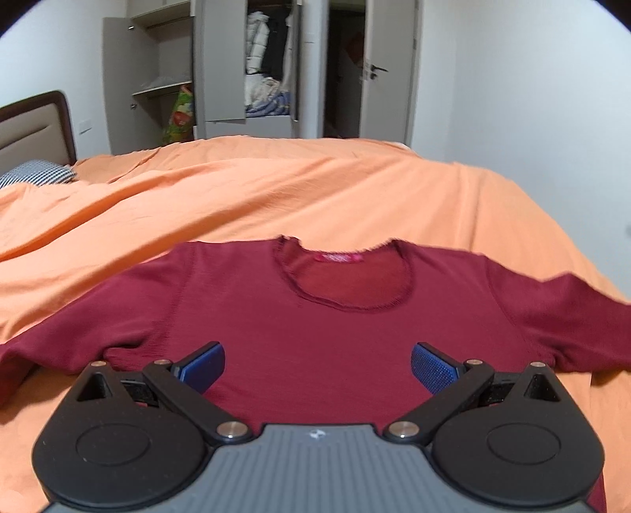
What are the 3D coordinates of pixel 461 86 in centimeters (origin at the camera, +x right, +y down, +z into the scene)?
(125.3, -164.5, 200.8)

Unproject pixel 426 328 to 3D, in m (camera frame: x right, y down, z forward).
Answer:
(0.098, 0.052, 0.256)

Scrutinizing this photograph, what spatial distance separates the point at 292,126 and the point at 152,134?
1.598 m

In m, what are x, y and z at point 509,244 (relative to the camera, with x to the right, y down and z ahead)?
(0.302, -0.045, 0.398)

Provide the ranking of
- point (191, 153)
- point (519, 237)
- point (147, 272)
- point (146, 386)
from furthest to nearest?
point (191, 153)
point (519, 237)
point (147, 272)
point (146, 386)

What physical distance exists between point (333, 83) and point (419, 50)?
1690 mm

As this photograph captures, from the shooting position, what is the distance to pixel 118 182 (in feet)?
1.660

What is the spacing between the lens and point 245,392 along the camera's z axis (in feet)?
0.630

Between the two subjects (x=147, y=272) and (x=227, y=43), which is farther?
(x=227, y=43)

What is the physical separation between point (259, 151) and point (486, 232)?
3.259 ft

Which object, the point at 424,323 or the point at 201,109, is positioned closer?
the point at 424,323

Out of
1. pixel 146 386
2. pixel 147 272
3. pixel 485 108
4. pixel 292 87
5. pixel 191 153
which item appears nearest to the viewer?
pixel 146 386

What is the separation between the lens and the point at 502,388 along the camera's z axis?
0.255ft

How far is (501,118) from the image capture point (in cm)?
159.5

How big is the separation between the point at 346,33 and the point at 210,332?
443.0cm

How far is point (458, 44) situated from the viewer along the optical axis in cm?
185.2

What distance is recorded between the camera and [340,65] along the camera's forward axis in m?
3.390

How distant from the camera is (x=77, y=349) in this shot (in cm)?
19.1

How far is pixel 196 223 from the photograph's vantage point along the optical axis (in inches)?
14.89

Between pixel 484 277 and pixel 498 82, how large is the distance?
2.127 m

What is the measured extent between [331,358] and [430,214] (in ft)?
1.121

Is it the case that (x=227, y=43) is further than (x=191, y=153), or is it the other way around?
(x=227, y=43)

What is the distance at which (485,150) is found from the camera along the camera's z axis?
1868 mm
